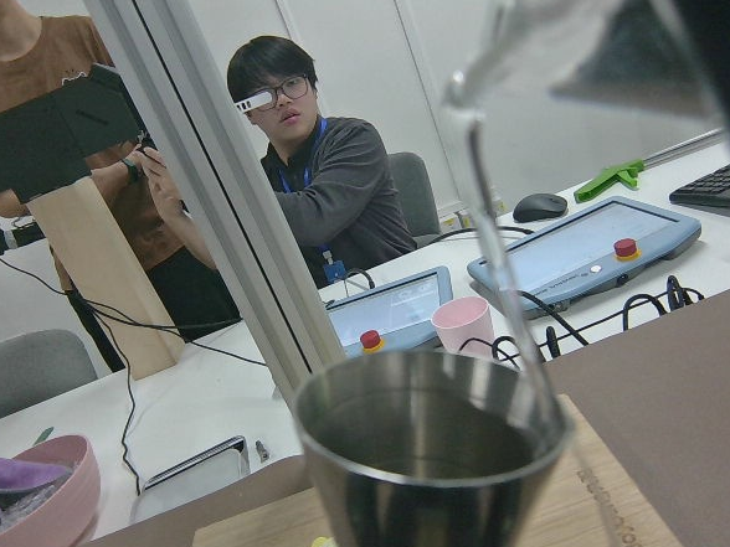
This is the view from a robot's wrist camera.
1. How much extra depth does the surface at column 327, row 21 have over the surface at column 679, row 39, in m? A rough figure will do.
2.0
2. Estimate the distance that separates the surface at column 546, row 252 and the surface at column 679, row 39. Measure in m. A rough figure will do.
0.7
3. checking depth order, the surface at column 298, row 263 or the surface at column 363, row 9 nearer the camera?
surface at column 298, row 263
